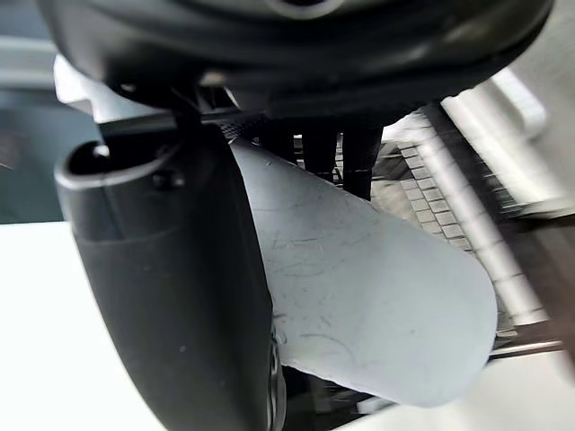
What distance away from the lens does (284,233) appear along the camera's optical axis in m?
0.092

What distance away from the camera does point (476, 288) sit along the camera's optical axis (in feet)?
0.342

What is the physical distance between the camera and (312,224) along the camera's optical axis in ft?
0.311

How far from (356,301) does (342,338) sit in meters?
0.013

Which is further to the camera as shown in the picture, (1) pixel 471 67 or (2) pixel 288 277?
(2) pixel 288 277

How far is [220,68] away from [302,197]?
0.055 metres

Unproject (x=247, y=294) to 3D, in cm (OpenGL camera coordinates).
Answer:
(-1.1, -1.8, -6.5)

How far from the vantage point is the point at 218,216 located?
5.5 centimetres

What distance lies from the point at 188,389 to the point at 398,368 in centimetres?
7.1

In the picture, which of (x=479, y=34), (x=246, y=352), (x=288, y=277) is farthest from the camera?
(x=288, y=277)

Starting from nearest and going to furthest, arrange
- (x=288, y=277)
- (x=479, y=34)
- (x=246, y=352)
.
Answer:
1. (x=479, y=34)
2. (x=246, y=352)
3. (x=288, y=277)

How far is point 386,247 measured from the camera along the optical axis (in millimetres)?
99

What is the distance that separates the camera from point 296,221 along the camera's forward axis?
9.4 centimetres

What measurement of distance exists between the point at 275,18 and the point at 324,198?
6.2cm

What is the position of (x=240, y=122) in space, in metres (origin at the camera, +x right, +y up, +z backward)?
(-0.013, 0.025, -0.069)

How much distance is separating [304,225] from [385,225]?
0.031 m

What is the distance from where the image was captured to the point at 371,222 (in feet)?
0.327

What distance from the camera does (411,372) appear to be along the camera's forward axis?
0.096 metres

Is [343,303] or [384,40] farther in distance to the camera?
[343,303]

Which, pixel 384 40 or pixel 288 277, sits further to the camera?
pixel 288 277

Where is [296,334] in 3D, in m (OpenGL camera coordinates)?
(0.001, -0.038, -0.089)

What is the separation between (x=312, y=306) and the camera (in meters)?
0.090

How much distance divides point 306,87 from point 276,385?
8.2 centimetres
